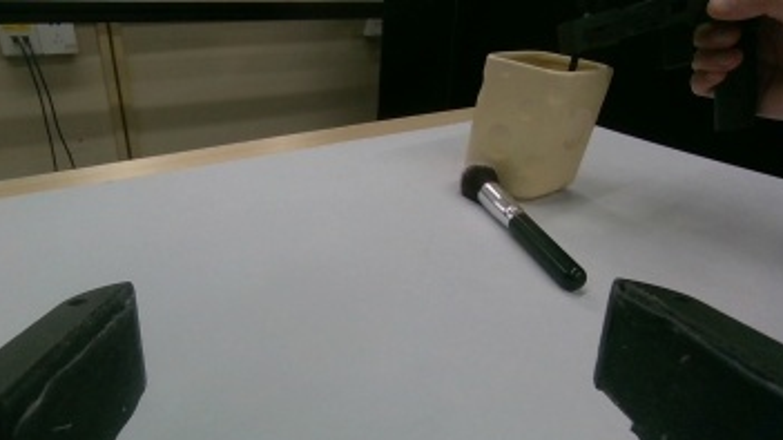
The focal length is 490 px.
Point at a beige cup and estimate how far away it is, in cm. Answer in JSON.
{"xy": [538, 101], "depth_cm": 37.8}
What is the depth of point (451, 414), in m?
0.224
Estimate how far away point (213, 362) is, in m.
0.243
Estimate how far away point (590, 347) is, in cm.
26.9
